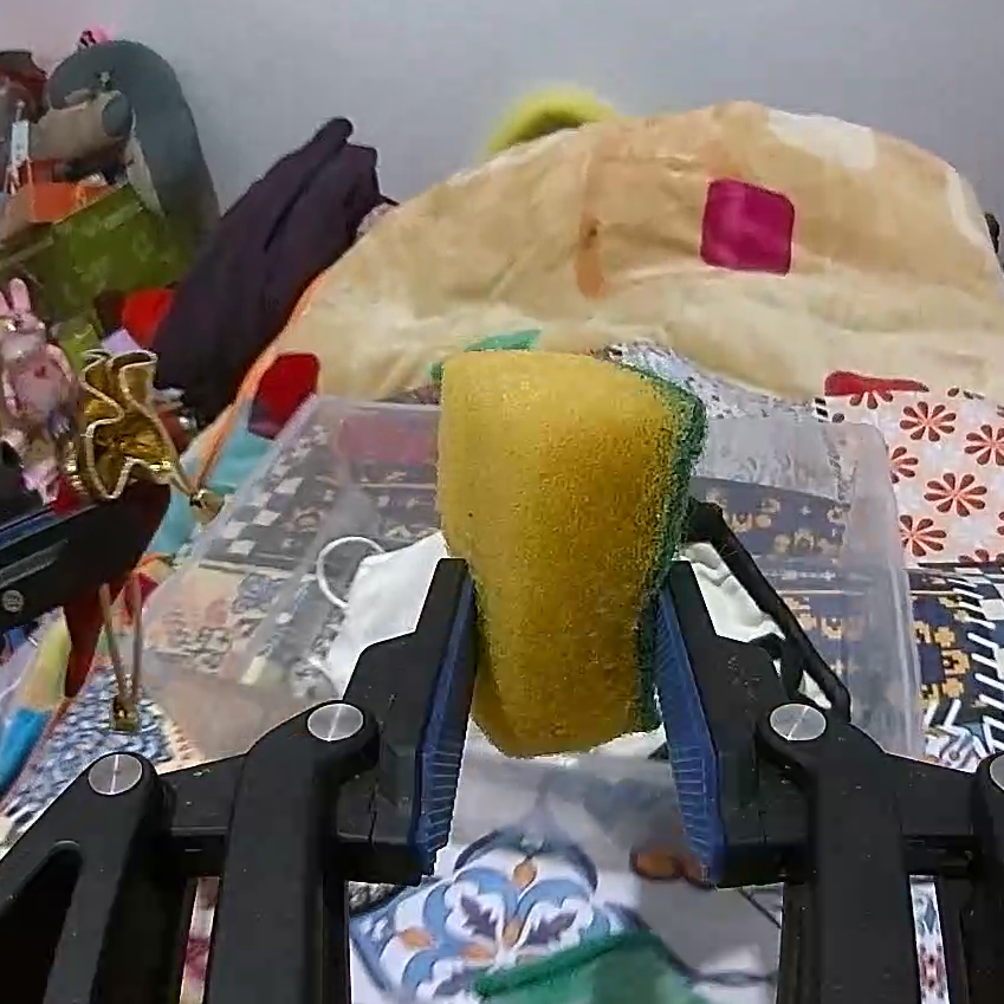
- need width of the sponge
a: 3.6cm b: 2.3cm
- a
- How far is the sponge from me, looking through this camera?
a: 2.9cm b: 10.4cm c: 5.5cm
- b
